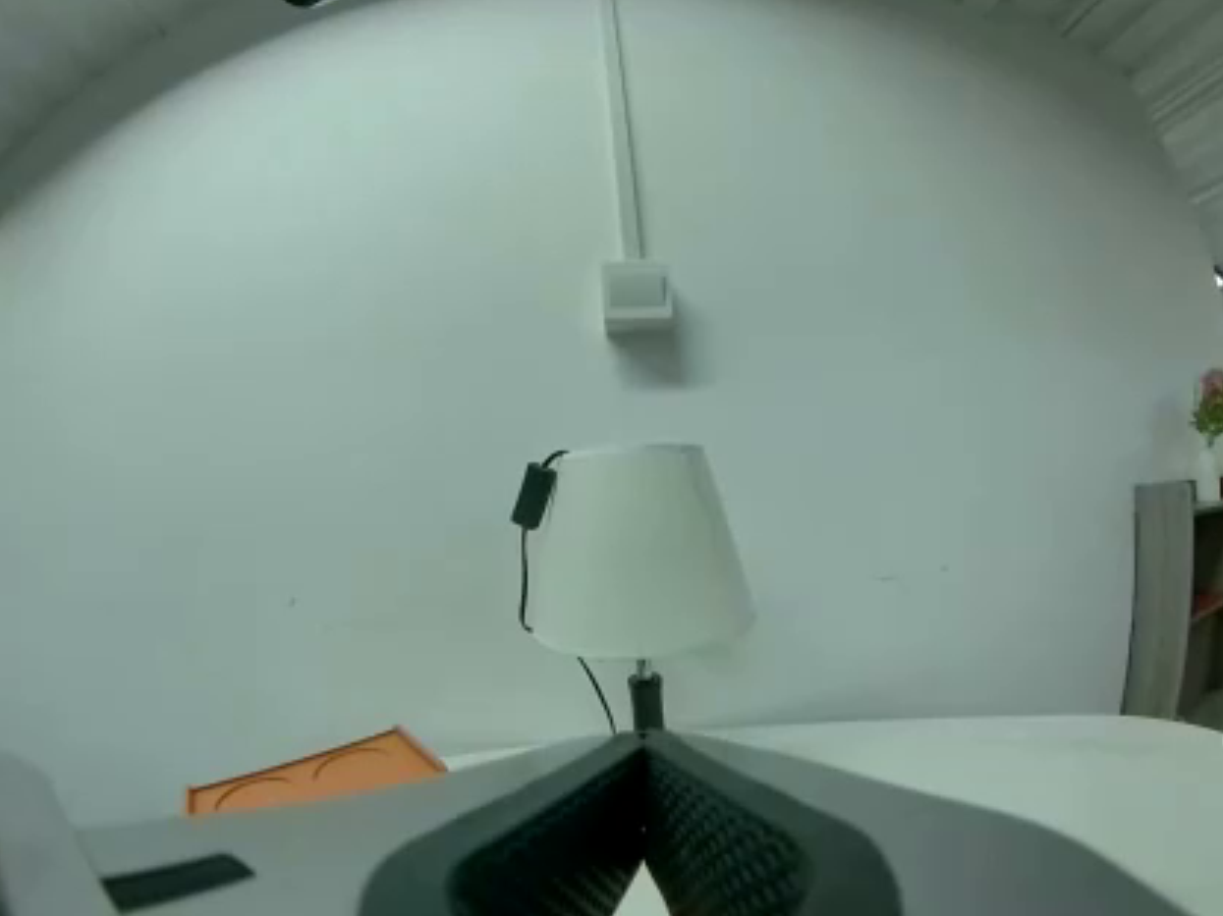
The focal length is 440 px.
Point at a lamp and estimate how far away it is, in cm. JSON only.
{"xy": [638, 575], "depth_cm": 34.3}
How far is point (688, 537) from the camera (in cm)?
35.7
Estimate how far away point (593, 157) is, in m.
0.562
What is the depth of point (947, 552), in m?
0.598
